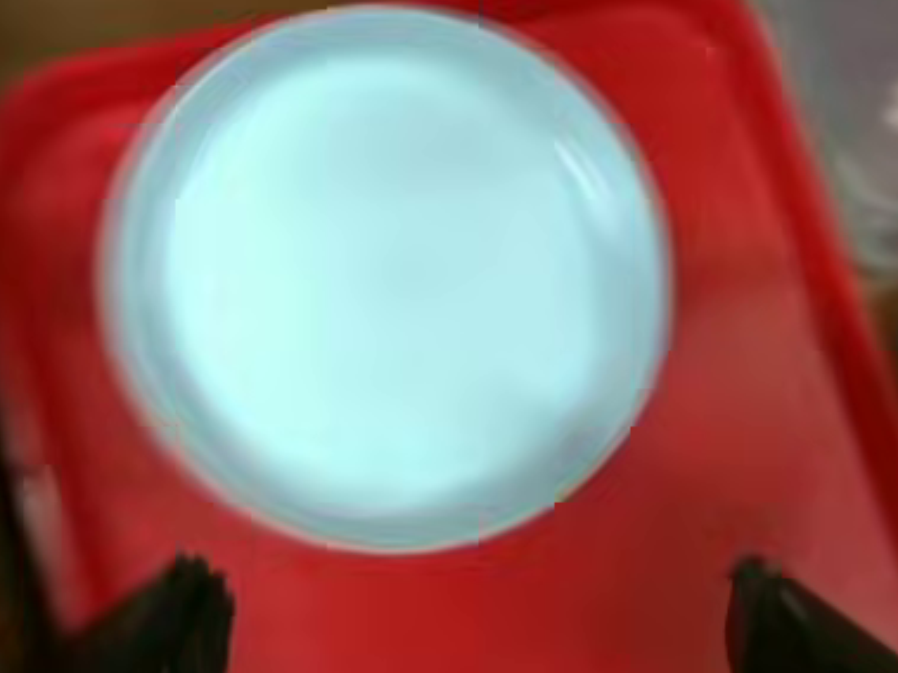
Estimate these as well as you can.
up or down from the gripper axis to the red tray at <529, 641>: down
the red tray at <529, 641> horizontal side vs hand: right
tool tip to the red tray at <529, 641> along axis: 12.0 centimeters
